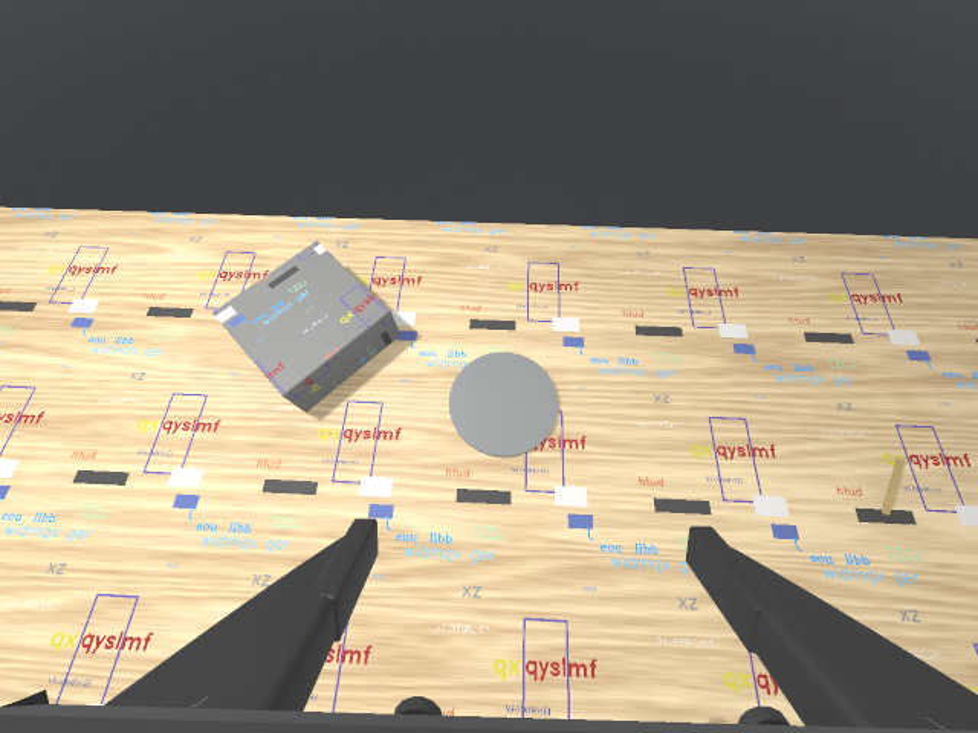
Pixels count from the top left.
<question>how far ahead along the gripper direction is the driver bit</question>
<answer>20.3 centimetres</answer>
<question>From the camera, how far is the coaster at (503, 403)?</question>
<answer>34.2 centimetres</answer>
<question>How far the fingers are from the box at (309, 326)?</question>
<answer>28.5 centimetres</answer>
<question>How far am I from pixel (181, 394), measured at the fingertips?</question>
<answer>37.3 centimetres</answer>
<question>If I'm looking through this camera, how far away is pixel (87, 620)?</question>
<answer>28.5 centimetres</answer>
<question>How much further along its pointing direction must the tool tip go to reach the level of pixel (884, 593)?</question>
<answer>16.6 centimetres</answer>
